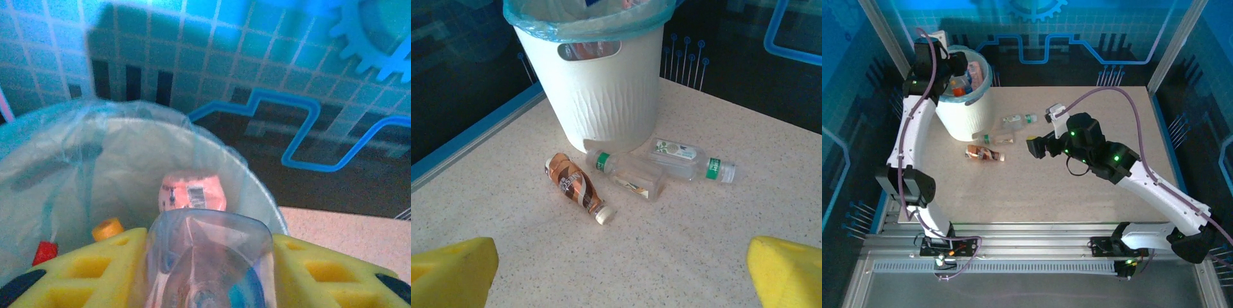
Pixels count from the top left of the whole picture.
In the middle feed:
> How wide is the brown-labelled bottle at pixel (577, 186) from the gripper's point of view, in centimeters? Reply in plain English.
Around 5.1 centimeters across.
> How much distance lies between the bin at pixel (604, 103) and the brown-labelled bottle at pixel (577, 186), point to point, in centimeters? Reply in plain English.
Straight line: 15.6 centimeters.
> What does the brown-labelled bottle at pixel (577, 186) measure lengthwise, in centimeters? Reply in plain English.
Somewhere around 16.1 centimeters.
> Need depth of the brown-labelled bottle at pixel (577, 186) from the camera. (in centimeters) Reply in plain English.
Around 45.5 centimeters.
